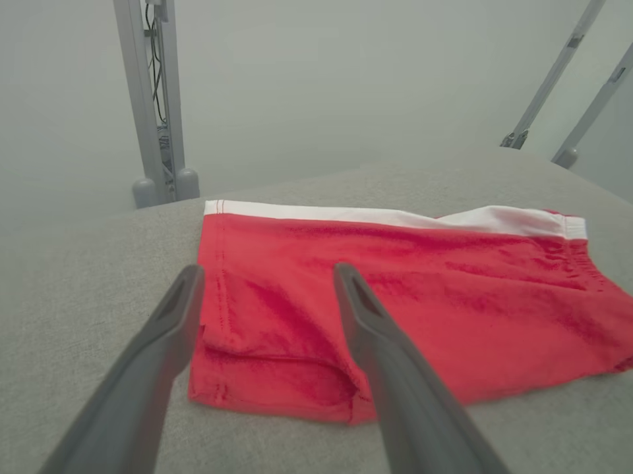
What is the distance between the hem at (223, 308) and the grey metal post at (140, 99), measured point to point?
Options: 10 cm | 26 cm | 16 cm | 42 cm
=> 42 cm
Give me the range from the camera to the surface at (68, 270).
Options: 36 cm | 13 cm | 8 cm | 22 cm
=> 22 cm
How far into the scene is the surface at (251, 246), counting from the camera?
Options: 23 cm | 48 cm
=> 23 cm
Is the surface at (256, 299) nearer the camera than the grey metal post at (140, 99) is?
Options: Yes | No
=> Yes
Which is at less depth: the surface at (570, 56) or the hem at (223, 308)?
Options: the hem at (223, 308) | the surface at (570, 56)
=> the hem at (223, 308)
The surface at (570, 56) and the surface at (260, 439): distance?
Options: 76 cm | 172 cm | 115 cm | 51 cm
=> 115 cm
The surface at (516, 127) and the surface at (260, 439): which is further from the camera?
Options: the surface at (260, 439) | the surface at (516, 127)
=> the surface at (516, 127)
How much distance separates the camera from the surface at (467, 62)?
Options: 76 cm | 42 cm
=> 76 cm
